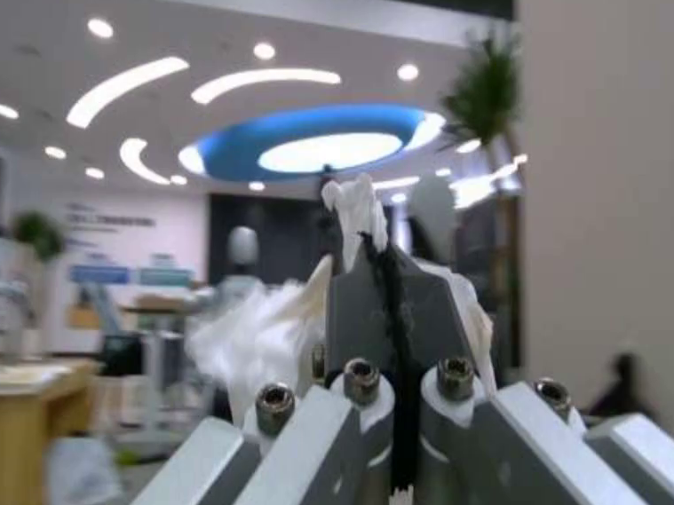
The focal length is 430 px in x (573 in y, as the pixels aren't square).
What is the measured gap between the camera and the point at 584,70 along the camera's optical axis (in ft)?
5.357

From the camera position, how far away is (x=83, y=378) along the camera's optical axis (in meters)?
2.596

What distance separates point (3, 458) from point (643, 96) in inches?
109.05

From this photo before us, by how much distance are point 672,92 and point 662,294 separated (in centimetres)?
45.7

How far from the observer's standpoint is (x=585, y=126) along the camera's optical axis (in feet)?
5.336

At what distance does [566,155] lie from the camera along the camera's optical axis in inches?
67.66

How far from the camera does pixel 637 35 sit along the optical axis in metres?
1.414

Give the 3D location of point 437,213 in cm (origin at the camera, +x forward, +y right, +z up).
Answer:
(139.2, 32.5, 9.5)

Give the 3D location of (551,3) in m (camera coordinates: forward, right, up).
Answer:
(1.807, 0.898, 0.784)

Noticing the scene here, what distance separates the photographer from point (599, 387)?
1.528m

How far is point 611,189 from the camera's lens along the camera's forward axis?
4.928ft

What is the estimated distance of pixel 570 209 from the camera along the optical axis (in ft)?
5.563

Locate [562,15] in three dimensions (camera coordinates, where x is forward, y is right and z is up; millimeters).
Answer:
(1763, 924, 728)

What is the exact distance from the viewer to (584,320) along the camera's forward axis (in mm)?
1605
